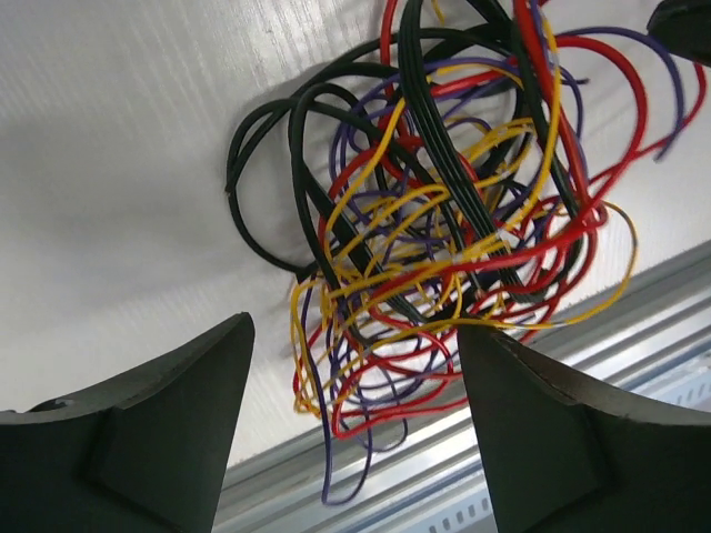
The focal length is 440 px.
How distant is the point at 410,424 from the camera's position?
253mm

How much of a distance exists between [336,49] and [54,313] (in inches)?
5.41

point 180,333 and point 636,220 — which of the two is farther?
point 636,220

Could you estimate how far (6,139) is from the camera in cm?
12.9

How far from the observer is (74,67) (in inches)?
4.97

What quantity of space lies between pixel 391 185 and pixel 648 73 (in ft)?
0.436

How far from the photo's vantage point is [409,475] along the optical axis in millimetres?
273

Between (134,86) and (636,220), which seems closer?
(134,86)

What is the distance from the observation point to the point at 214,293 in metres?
0.174

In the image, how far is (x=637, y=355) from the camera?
29.8 cm

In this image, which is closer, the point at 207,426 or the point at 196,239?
the point at 207,426

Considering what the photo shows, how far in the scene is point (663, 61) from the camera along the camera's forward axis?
192 mm

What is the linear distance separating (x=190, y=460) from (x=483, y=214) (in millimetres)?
99

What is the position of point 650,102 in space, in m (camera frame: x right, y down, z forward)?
(0.136, -0.080, 0.201)

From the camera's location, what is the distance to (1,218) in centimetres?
13.8

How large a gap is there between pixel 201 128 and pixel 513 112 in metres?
0.121

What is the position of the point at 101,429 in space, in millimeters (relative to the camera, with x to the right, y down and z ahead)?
(-38, 23, 64)
